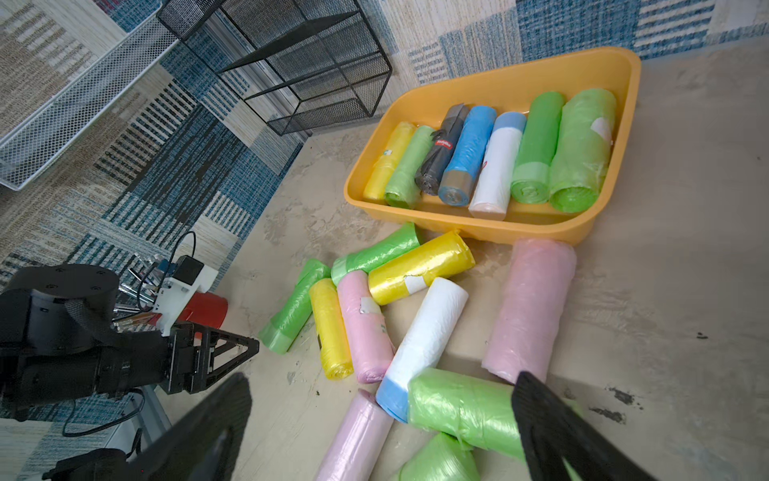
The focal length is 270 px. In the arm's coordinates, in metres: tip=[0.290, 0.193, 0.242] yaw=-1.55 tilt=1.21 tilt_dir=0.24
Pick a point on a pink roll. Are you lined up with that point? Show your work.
Pink roll: at (529, 308)
Spot straight below the gripper: (494, 440)
Error right in the image ≈ 0.056 m
Error up in the image ≈ 0.093 m
Image right, in the arm's axes = (cos(yaw), sin(yaw)) = (cos(-1.55), sin(-1.55)) = (0.021, -1.000)
Image up, in the arm's axes = (-sin(yaw), cos(yaw)) = (1.000, 0.021)
Move = error right * image right + error up * image up = 0.056 * (0.021, -1.000) + 0.093 * (1.000, 0.021) = (0.094, -0.054) m
New position = tip + move = (0.290, 0.193) + (0.094, -0.054) = (0.384, 0.139) m
Length of the move = sqrt(0.094^2 + (-0.054)^2) = 0.108 m
Lined up (within 0.02 m)? 0.108 >= 0.02, so no
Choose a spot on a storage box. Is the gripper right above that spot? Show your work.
Storage box: at (520, 70)
Spot straight below the gripper: (494, 440)
Error right in the image ≈ 0.144 m
Error up in the image ≈ 0.391 m
Image right, in the arm's axes = (cos(yaw), sin(yaw)) = (cos(-1.55), sin(-1.55)) = (0.021, -1.000)
Image up, in the arm's axes = (-sin(yaw), cos(yaw)) = (1.000, 0.021)
Move = error right * image right + error up * image up = 0.144 * (0.021, -1.000) + 0.391 * (1.000, 0.021) = (0.394, -0.136) m
New position = tip + move = (0.290, 0.193) + (0.394, -0.136) = (0.684, 0.057) m
Length of the move = sqrt(0.394^2 + (-0.136)^2) = 0.417 m
Lined up (within 0.02 m)? 0.417 >= 0.02, so no
